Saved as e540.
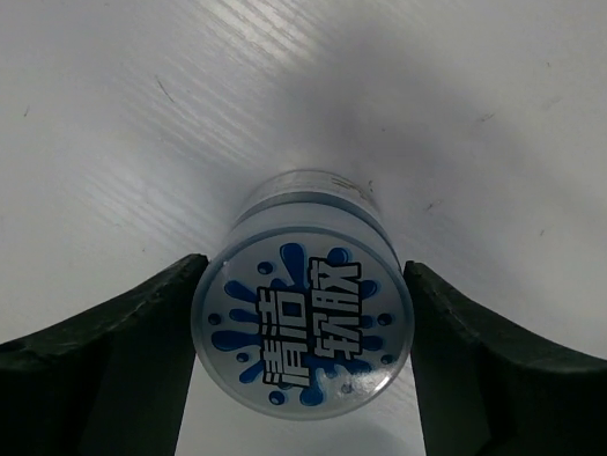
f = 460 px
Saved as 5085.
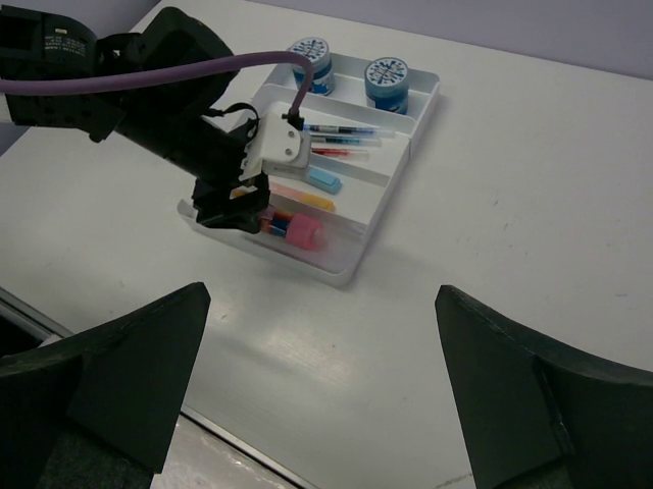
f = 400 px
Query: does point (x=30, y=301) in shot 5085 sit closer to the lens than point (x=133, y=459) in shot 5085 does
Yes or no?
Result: no
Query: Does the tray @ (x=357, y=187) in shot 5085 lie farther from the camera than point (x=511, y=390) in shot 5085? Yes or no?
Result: yes
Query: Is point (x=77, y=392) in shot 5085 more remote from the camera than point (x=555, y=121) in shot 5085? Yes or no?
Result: no
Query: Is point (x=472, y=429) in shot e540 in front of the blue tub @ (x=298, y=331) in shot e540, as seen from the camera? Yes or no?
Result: yes
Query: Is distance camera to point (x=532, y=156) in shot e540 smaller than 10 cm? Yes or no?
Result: no
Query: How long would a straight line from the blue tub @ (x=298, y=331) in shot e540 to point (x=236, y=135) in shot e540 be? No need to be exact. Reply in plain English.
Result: A string stretched from the blue tub @ (x=298, y=331) in shot e540 to point (x=236, y=135) in shot e540 would measure 9 cm.
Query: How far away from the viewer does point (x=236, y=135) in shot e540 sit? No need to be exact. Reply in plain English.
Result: Judging by eye, point (x=236, y=135) in shot e540 is 18 cm from the camera.
